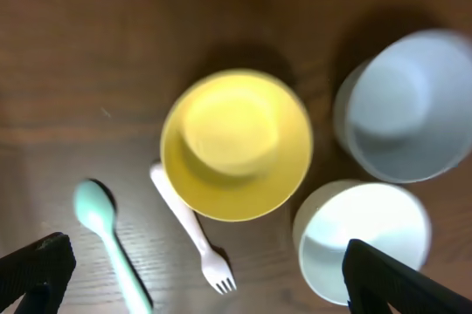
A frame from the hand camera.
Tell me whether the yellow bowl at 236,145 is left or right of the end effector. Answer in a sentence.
For the yellow bowl at 236,145, it's right.
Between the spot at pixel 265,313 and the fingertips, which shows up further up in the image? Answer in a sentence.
In the image, the fingertips appear further up.
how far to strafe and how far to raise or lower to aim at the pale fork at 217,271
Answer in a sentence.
The move is 1.3 cm right and 15.1 cm down.
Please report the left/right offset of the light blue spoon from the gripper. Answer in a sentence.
My estimate is 10.1 cm left.
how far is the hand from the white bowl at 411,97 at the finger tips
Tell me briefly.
Approximately 27.8 cm.
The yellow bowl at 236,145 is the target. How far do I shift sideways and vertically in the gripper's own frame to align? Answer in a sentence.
The alignment correction needed for the yellow bowl at 236,145 in the gripper's own frame is 2.9 cm right and 3.0 cm down.
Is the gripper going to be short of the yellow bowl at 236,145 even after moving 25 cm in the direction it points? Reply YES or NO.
NO
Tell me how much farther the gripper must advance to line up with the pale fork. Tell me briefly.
13.7 cm in the pointing direction.
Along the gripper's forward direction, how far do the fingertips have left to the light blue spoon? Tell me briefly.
About 14.3 cm along the axis.
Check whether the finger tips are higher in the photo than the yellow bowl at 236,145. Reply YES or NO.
NO.
